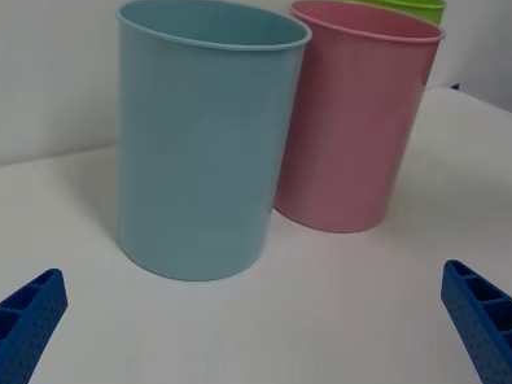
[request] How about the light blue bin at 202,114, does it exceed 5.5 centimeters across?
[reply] yes
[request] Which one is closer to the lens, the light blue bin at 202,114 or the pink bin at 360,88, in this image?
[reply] the light blue bin
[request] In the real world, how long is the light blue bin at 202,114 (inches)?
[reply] approx. 10 inches
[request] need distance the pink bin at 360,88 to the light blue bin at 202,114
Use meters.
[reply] approx. 0.17 meters
